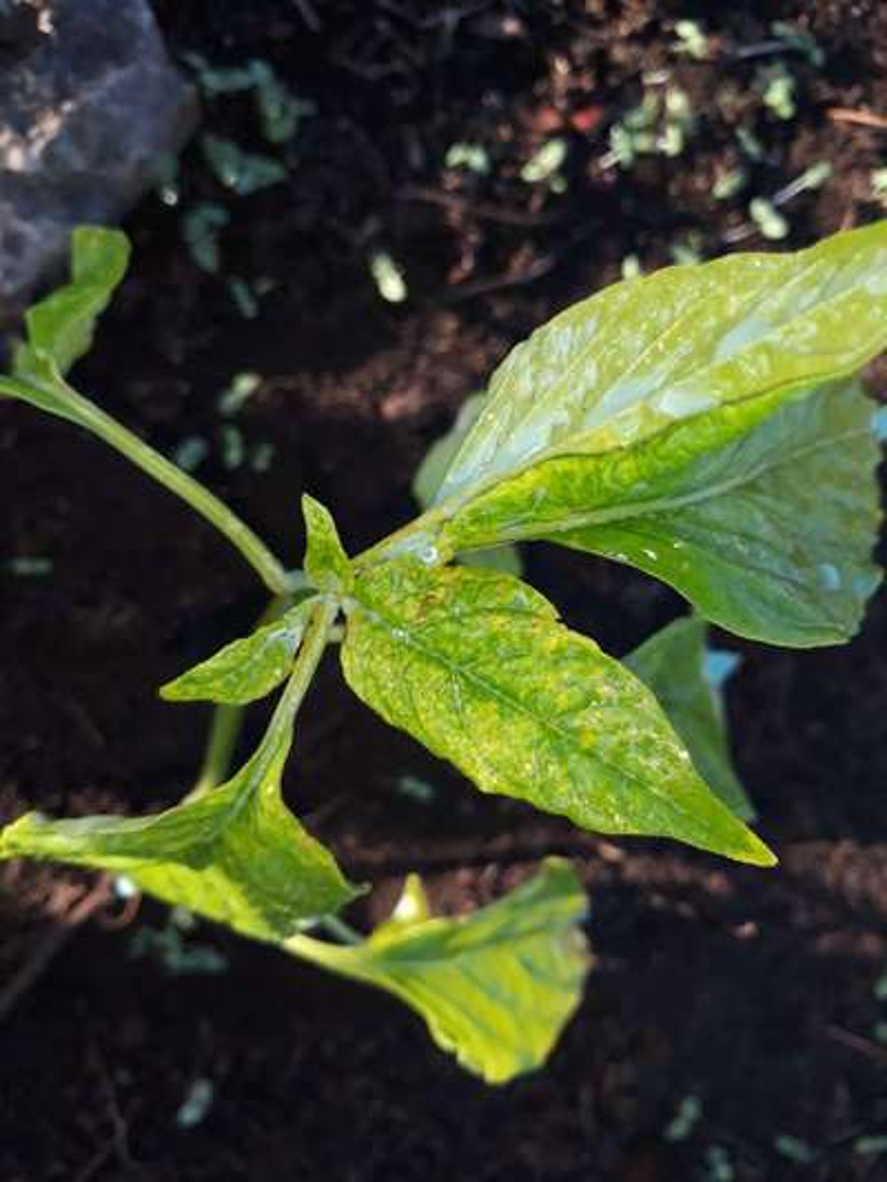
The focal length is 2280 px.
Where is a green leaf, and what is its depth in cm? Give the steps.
Location: (528, 706)
Edges: (355, 591), (772, 861)
Apparent size = √((772 - 355)² + (861 - 591)²) = 497 px
Actual size ≈ 7.5 cm
Depth = focal length × actual size / apparent size = 2280 × 7.5 / 497 = 34.4 cm
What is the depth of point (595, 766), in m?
0.335
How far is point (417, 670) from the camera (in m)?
0.355
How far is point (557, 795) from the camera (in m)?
0.336
